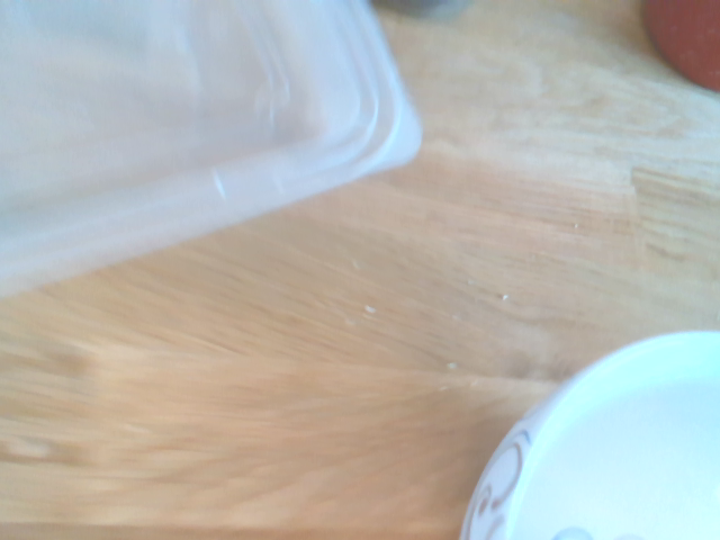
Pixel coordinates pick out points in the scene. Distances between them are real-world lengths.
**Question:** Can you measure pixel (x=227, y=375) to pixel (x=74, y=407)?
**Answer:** 4.0 centimeters

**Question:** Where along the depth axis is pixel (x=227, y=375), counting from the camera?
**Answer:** 19.6 centimeters

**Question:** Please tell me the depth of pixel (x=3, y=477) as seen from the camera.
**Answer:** 17.0 centimeters

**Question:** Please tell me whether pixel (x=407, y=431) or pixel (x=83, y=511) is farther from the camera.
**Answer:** pixel (x=407, y=431)

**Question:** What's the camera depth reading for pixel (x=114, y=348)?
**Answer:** 18.9 centimeters

